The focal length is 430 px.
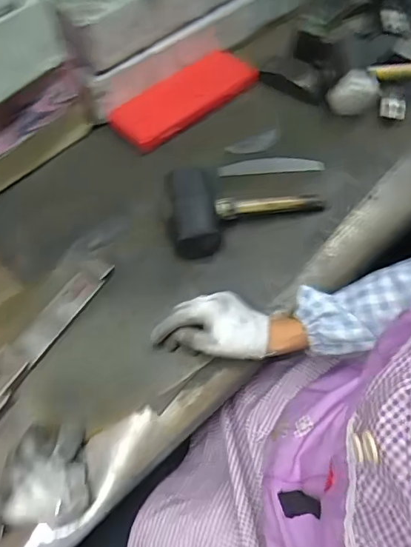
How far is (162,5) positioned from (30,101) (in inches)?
9.80

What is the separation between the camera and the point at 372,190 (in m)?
0.660

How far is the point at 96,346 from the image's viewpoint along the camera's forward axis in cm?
53.8

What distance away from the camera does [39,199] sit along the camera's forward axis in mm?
639

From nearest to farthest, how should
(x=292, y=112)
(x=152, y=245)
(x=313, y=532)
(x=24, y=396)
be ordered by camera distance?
(x=313, y=532), (x=24, y=396), (x=152, y=245), (x=292, y=112)

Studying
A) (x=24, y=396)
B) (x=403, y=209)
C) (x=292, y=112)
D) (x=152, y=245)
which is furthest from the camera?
(x=292, y=112)

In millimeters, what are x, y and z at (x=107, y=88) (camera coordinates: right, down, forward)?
(-156, -293, 663)

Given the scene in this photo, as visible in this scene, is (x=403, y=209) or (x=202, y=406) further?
(x=403, y=209)

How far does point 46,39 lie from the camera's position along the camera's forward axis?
495mm

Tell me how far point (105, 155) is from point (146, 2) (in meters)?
0.230

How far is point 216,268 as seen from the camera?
1.930 feet

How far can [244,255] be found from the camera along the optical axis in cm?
59.6

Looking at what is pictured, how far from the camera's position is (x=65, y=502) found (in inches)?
16.41

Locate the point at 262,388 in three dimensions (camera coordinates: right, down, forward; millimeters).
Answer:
(76, 152, 595)

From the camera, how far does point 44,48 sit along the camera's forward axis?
0.498 meters

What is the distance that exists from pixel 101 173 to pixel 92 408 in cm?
35.8

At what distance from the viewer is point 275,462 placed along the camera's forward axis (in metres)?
0.479

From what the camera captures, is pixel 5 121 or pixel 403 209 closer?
pixel 5 121

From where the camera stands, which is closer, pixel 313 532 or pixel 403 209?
pixel 313 532

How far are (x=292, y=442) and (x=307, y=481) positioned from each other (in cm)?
4.1

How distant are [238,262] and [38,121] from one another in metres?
0.333

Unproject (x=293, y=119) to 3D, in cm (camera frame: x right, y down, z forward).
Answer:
(15.5, -27.1, 74.3)

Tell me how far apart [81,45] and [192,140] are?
22.2 centimetres
